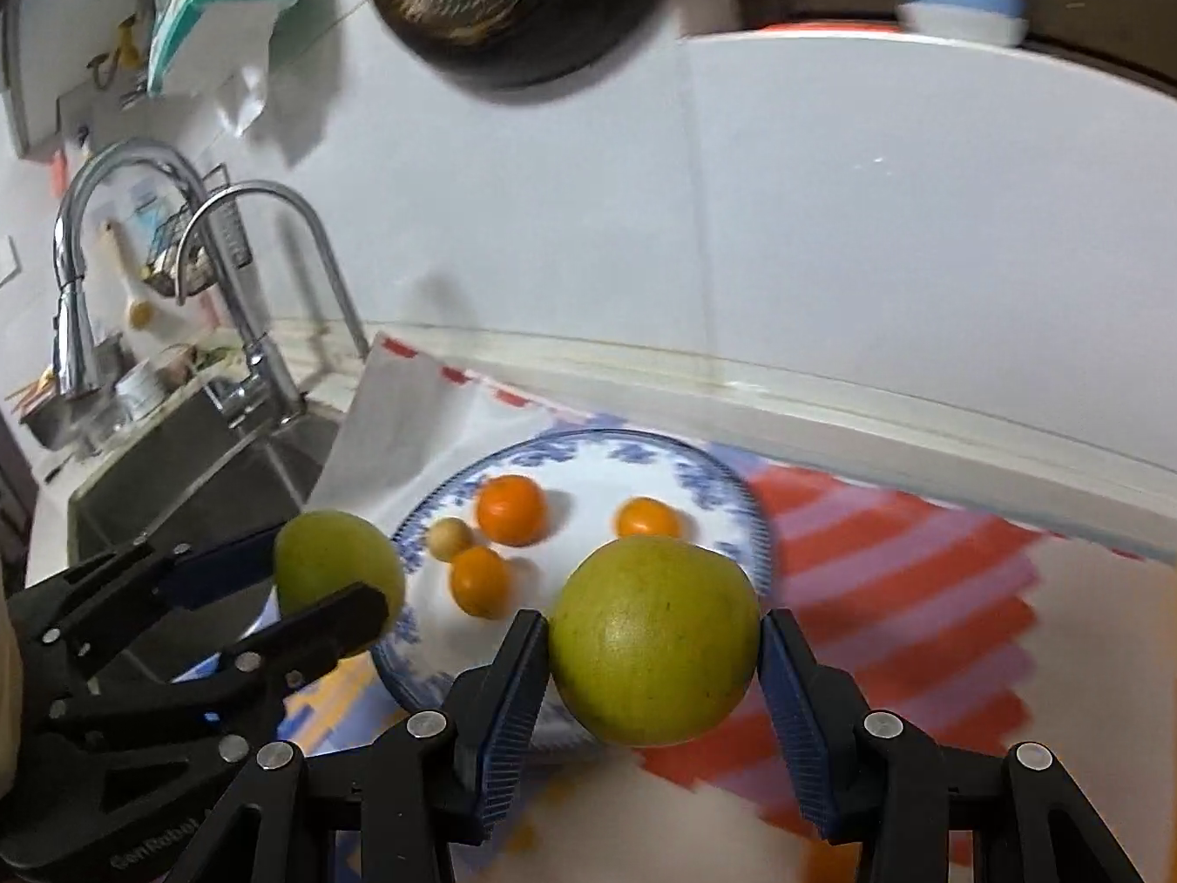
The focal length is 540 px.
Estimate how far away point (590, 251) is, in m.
0.306
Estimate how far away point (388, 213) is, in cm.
36.7
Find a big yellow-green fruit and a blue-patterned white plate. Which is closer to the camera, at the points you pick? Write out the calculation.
Big yellow-green fruit: at (657, 622), depth ≈ 10.4 cm
Blue-patterned white plate: at (590, 472), depth ≈ 33.3 cm
Depths: 10.4 < 33.3
Closer to the camera: big yellow-green fruit
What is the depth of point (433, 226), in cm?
35.3
